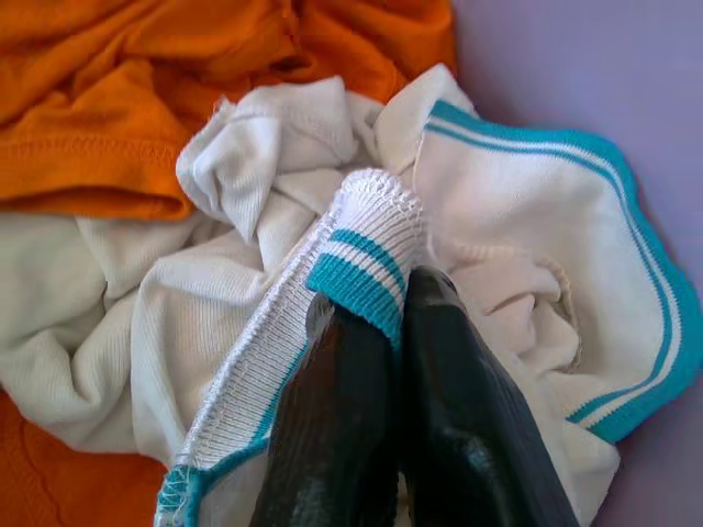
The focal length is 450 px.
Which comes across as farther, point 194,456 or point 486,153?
point 486,153

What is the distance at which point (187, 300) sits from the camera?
0.121 m

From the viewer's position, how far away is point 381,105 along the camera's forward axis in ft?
0.535

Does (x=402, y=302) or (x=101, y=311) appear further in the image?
(x=101, y=311)

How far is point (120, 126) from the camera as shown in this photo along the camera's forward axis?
0.420ft

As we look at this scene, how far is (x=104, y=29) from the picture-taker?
0.132m

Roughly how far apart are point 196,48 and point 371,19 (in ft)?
0.226

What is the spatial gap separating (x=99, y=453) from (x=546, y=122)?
7.81 inches

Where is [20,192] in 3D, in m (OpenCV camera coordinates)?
(-0.092, -0.018, 0.123)

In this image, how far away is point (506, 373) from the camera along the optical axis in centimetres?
6.4

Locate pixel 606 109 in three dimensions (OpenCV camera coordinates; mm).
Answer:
(89, -52, 153)

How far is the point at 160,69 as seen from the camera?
0.467ft

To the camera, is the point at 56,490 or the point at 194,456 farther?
the point at 56,490

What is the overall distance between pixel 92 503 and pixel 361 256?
0.130 m

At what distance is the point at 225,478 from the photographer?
0.104m

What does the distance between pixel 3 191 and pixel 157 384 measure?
0.070 meters

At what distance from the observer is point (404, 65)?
0.183 metres
